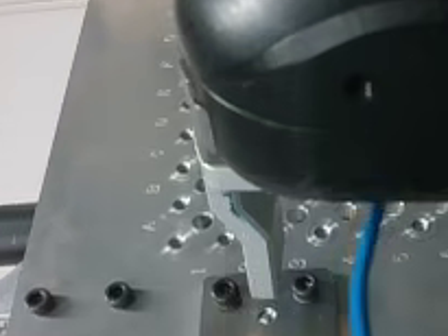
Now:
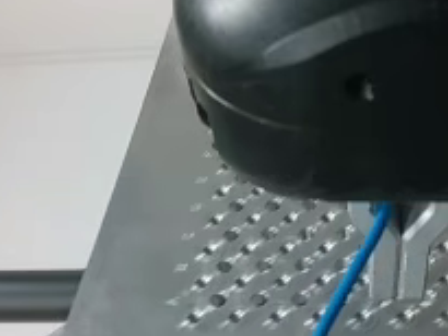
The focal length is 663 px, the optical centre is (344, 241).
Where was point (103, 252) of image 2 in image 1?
[58, 179]
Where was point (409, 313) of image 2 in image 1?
[425, 221]
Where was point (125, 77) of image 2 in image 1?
[50, 31]
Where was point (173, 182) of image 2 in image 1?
[135, 95]
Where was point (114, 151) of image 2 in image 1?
[45, 111]
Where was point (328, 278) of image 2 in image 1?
hidden
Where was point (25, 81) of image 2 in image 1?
out of view
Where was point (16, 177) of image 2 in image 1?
out of view
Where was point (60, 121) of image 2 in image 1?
out of view
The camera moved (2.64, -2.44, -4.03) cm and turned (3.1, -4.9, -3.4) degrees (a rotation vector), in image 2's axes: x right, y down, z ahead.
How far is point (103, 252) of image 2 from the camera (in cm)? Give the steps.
Match in image 1: (58, 179)
Lens distortion: small
With the camera's turn undone = (58, 179) rotated by (-3.1, 4.9, 3.4) degrees = (127, 202)
Parallax in y = 202 - 252 = -50 px
Pixels from centre = 202 - 241 = -39 px
Depth = (focal length * move down - pixels from centre * move ahead) / parallax = (663 * (-2.44) - (-39) * (-4.03)) / (-50) = (-1617.72 - 157.17) / (-50) = -1774.89 / (-50) = 35.5 cm
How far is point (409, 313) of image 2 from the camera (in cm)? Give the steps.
Match in image 1: (425, 221)
Lens distortion: small
With the camera's turn undone = (425, 221) rotated by (-3.1, 4.9, 3.4) degrees = (483, 263)
Parallax in x = 483 - 409 = 74 px
Pixels from centre = 483 - 344 = 139 px
Depth = (focal length * move right - pixels from centre * move ahead) / parallax = (663 * 2.64 - 139 * (-4.03)) / 74 = (1750.32 - (-560.17)) / 74 = 2310.49 / 74 = 31.2 cm
